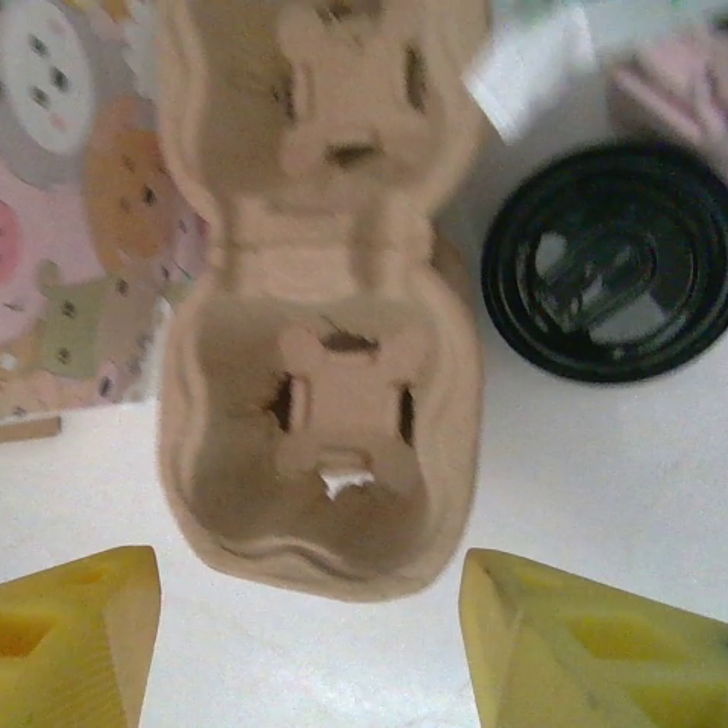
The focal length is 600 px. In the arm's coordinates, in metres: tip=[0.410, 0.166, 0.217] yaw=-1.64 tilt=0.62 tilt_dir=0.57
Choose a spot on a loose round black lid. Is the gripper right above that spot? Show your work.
Loose round black lid: at (621, 257)
Spot straight below the gripper: (421, 488)
Error right in the image ≈ 0.058 m
Error up in the image ≈ 0.077 m
Image right, in the arm's axes = (cos(yaw), sin(yaw)) = (cos(-1.64), sin(-1.64)) = (-0.069, -0.998)
Image up, in the arm's axes = (-sin(yaw), cos(yaw)) = (0.998, -0.069)
Move = error right × image right + error up × image up = 0.058 × (-0.069, -0.998) + 0.077 × (0.998, -0.069) = (0.073, -0.063) m
Target = tip + move = (0.410, 0.166) + (0.073, -0.063) = (0.483, 0.103) m
Distance to move = √(0.073² + (-0.063)²) = 0.096 m
Lined up (within 0.02 m)? 0.096 ≥ 0.02, so no
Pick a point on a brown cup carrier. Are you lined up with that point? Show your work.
Brown cup carrier: at (322, 410)
Spot straight below the gripper: (421, 488)
Error right in the image ≈ -0.045 m
Error up in the image ≈ 0.019 m
Image right, in the arm's axes = (cos(yaw), sin(yaw)) = (cos(-1.64), sin(-1.64)) = (-0.069, -0.998)
Image up, in the arm's axes = (-sin(yaw), cos(yaw)) = (0.998, -0.069)
Move = error right × image right + error up × image up = -0.045 × (-0.069, -0.998) + 0.019 × (0.998, -0.069) = (0.022, 0.044) m
Target = tip + move = (0.410, 0.166) + (0.022, 0.044) = (0.432, 0.210) m
Distance to move = √(0.022² + 0.044²) = 0.049 m
Lined up (within 0.02 m)? 0.049 ≥ 0.02, so no
